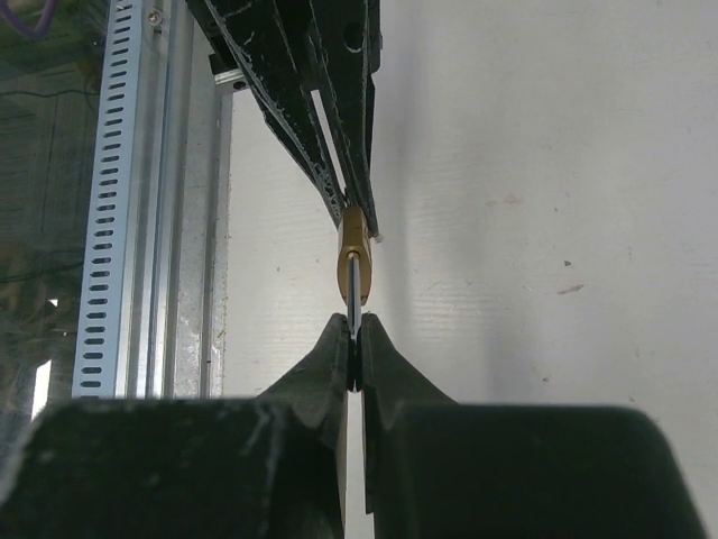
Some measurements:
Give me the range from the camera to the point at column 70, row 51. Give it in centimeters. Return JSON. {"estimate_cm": 40.6}
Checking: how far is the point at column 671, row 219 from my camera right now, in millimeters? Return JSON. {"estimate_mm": 262}
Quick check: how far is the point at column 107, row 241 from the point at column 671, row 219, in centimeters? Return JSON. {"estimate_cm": 40.2}
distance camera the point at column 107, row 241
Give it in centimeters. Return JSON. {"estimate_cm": 34.9}
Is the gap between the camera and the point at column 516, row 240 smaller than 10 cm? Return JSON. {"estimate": false}
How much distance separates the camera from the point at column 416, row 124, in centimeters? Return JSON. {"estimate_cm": 30.7}
